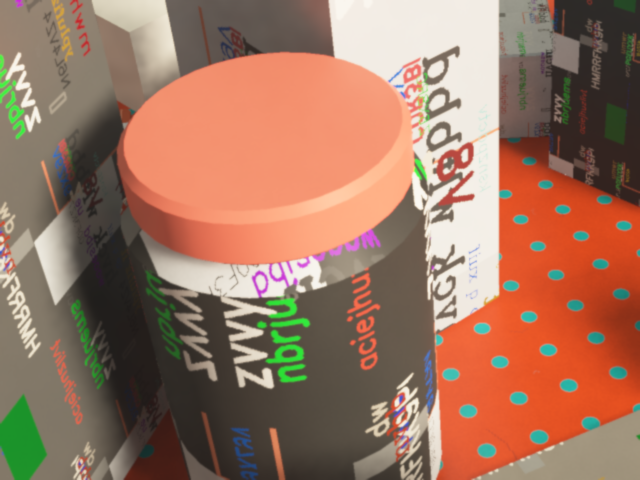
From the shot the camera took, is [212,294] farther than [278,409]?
No

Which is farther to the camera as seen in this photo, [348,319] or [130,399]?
[130,399]

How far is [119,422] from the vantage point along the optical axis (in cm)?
33.4

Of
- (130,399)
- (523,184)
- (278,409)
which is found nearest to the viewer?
(278,409)

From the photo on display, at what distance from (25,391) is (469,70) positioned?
149mm

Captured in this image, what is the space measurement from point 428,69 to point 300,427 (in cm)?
10.6

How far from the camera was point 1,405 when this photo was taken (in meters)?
0.277

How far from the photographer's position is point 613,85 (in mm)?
396

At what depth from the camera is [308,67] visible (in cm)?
28.1

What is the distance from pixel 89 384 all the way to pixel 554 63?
0.204 meters

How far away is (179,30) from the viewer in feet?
1.199

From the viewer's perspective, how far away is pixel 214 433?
0.932 ft

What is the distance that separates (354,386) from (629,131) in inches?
7.10

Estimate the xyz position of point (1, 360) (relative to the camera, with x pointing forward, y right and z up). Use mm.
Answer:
(274, -77, -29)

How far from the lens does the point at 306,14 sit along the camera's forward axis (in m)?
0.293

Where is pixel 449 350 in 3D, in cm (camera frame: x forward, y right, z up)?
(37.1, 4.2, -3.6)

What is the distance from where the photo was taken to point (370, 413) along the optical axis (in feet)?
0.914

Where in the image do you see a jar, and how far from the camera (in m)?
(286, 270), 0.248 m
